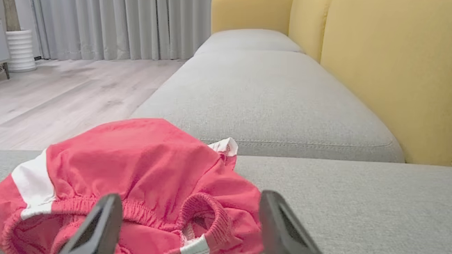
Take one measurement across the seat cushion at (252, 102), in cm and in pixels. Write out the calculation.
Physical size ~ 49.8 cm
Endpoints: (150, 97), (366, 108)
Apparent size = sqrt((366 - 150)**2 + (108 - 97)**2) = 216 px
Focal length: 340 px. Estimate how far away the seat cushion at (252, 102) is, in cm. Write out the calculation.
Depth = focal length * physical size / apparent size = 340 * 49.8 / 216 = 78.4 cm
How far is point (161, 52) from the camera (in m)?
3.677
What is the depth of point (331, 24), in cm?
136.0
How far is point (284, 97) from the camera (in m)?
0.758
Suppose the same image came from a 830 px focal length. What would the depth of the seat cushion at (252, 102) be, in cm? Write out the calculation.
Depth = focal length * physical size / apparent size = 830 * 49.8 / 216 = 191.4 cm
